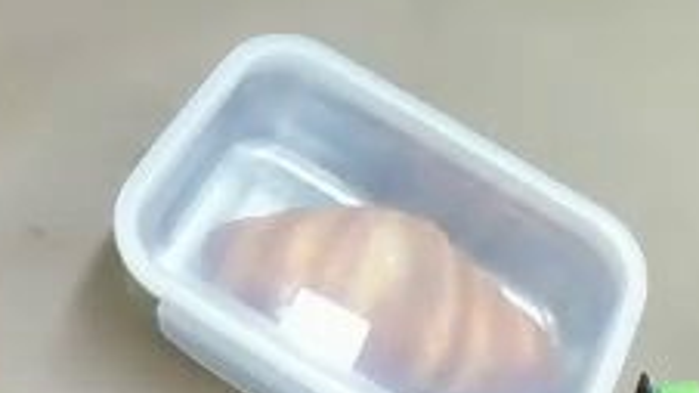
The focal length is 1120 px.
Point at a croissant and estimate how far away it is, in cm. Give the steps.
Location: (456, 345)
Opposite edges: (262, 217), (545, 387)
Span in the image = sqrt((545 - 262)^2 + (387 - 217)^2) = 330 px
Real span: about 13.5 cm
Depth = focal length * real span / span in the image = 1120 * 13.5 / 330 = 45.8 cm
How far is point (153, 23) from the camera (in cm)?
52.8
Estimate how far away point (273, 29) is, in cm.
54.4
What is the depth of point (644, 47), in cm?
60.2
